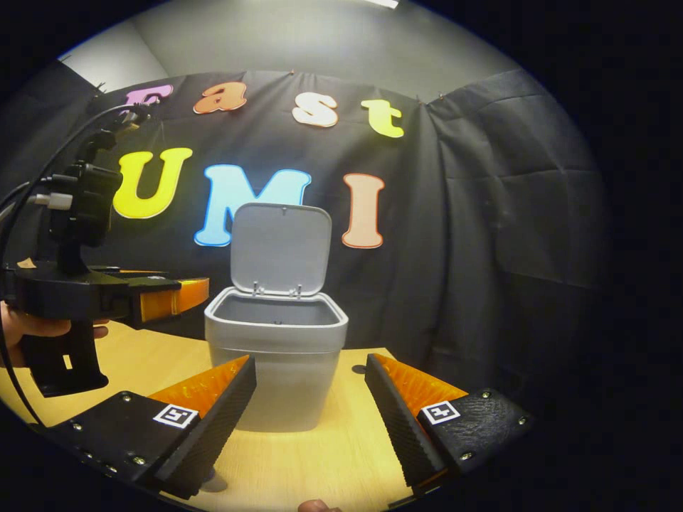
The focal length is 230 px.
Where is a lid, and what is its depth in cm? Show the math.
Position in the image: (280, 232)
Endpoints: (230, 246), (327, 252)
Span in pixels = √((327 - 230)² + (252 - 246)²) = 97 px
Real span ≈ 19.5 cm
Distance = focal length · real span / span in pixels = 230 · 19.5 / 97 = 46.2 cm
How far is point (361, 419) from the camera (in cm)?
37.0
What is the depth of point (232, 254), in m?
0.42
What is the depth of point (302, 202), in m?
0.70
